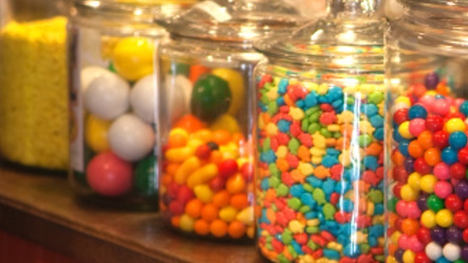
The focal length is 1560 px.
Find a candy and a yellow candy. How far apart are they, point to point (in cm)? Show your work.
Candy: at (107, 96), depth ≈ 88.4 cm
Yellow candy: at (233, 87), depth ≈ 82.2 cm
Offset in the image plane ≈ 7.1 cm
Depth offset = 88.4 - 82.2 = 6.2 cm
Distance = √(offset in the image plane² + depth offset²) = √(7.1² + 6.2²) = 9.4 cm
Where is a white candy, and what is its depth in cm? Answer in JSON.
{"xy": [144, 98], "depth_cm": 87.6}
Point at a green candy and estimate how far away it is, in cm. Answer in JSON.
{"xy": [210, 97], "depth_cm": 82.5}
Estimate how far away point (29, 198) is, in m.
0.93
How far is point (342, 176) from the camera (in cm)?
74.0
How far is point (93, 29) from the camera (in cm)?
90.9
